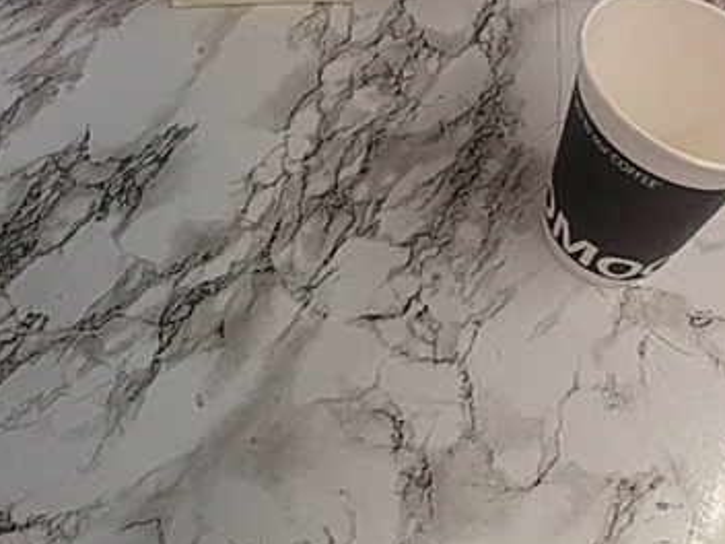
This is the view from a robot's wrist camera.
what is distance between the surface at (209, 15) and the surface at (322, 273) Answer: 18.3 centimetres
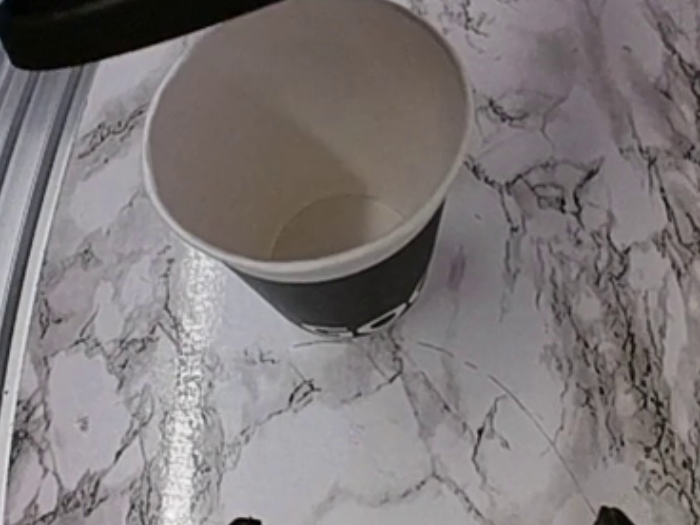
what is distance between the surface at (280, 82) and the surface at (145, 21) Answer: 12.6 centimetres
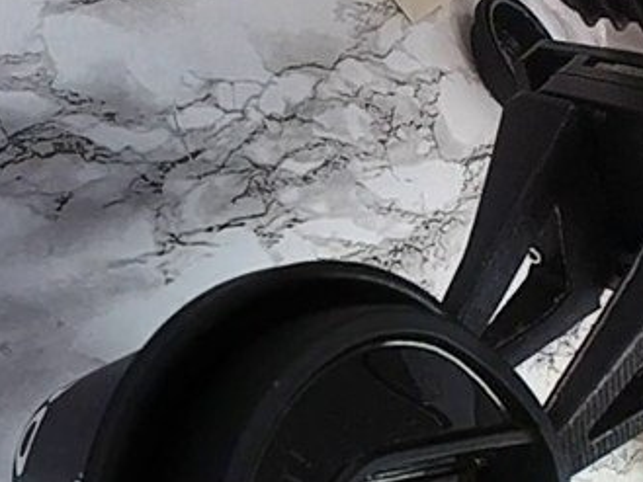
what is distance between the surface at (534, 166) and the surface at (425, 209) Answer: 16.6 centimetres
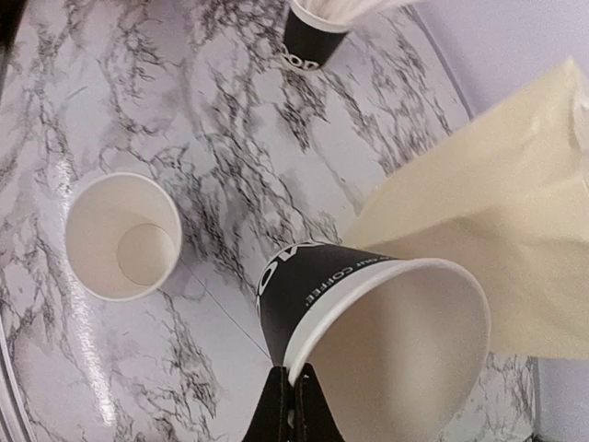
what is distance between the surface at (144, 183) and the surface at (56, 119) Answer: 21.7 centimetres
